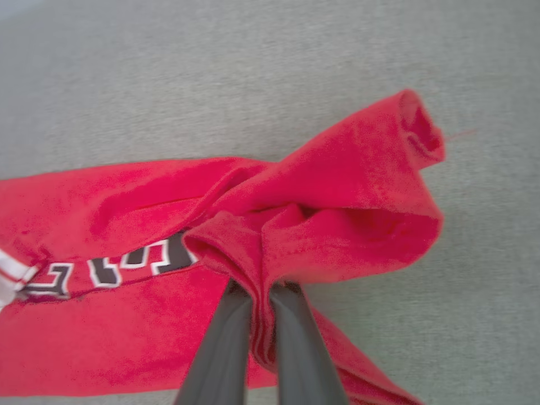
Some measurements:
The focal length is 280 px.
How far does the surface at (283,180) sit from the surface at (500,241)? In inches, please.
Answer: It's about 5.3 in.
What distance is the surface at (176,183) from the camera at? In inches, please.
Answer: Around 7.1 in.
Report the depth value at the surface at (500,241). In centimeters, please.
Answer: Approximately 16.1 cm.
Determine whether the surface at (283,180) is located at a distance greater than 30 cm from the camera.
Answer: No
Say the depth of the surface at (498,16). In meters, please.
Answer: Around 0.188 m.
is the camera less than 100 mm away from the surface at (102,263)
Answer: No
